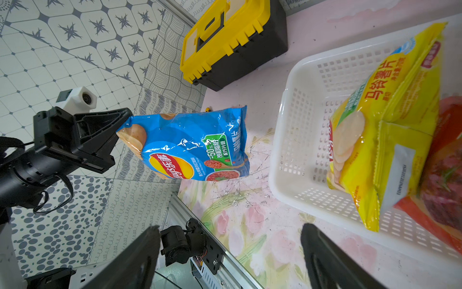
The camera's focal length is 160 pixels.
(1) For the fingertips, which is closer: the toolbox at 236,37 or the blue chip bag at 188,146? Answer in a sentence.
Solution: The blue chip bag is nearest.
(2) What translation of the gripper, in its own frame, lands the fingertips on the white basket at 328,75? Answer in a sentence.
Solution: It's 19.8 cm to the right, 5.2 cm up and 28.7 cm forward.
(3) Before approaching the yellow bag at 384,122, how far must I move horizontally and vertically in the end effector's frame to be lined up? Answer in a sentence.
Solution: In the tool frame, pointing the fingers straight at the yellow bag at 384,122 calls for a shift of 14.4 cm to the right and 3.5 cm up.
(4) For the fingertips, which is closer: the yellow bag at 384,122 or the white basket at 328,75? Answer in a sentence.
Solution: The yellow bag is nearest.
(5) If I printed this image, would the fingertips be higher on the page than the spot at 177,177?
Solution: No.
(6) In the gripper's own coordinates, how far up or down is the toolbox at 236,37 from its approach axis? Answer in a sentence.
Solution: In the gripper's frame, the vertical correction needed to align with the toolbox at 236,37 is 12.5 cm up.
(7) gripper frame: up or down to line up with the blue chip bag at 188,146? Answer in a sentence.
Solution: Move the gripper down.
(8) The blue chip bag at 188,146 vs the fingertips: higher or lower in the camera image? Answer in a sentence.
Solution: The blue chip bag at 188,146 is higher in the camera image.
